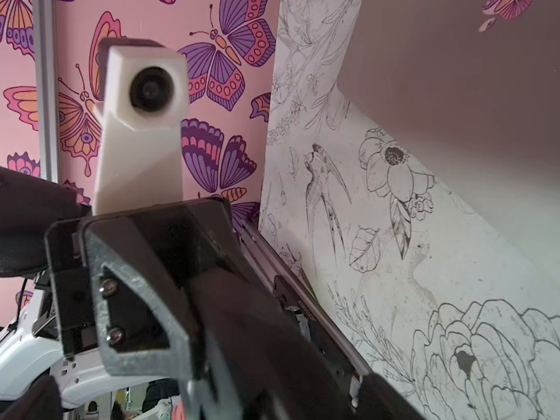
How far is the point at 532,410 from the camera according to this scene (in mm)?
232

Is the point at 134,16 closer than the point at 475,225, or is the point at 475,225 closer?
the point at 475,225

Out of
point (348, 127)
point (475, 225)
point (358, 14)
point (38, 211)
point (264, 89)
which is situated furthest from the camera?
point (264, 89)

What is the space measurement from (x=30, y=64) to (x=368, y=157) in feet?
1.894

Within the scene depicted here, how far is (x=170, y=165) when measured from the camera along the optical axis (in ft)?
0.595

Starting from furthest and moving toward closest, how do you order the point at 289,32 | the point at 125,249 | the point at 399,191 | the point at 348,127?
the point at 289,32 → the point at 348,127 → the point at 399,191 → the point at 125,249

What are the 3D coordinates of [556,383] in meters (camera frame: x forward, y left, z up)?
(0.221, -0.140, -0.084)

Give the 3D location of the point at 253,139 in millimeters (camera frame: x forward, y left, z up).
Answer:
(714, 59, 135)

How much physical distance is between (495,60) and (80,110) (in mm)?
604

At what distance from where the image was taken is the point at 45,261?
21.4 cm

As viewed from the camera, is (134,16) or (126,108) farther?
(134,16)

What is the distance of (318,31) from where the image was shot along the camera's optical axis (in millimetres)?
455

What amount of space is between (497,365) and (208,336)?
215mm

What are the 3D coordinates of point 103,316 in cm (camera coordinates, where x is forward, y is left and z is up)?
(14.7, 8.0, -4.5)

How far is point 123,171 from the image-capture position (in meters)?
0.168

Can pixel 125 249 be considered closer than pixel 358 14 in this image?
Yes

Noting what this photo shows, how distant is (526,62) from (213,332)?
0.754ft

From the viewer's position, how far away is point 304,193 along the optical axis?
0.490 meters

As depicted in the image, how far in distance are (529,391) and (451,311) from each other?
58 millimetres

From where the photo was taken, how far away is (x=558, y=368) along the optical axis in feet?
0.723

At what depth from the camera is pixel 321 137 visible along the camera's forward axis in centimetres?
44.9

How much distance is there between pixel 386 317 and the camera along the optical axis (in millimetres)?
341

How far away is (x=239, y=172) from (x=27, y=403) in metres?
0.660
